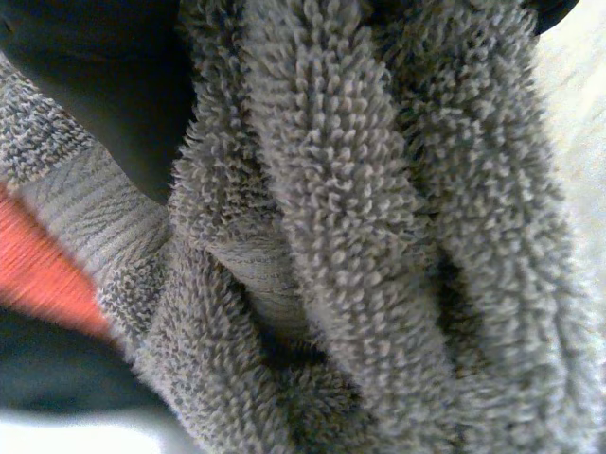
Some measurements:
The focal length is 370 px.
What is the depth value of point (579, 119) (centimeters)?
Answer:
Around 66.8 cm
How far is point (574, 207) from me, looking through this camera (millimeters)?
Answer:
Around 727 mm
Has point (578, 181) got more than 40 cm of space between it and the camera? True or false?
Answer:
True
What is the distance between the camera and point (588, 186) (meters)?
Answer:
Around 0.715 m
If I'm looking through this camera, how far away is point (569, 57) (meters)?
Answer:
Around 0.629 m
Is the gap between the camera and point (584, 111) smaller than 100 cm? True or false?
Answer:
True
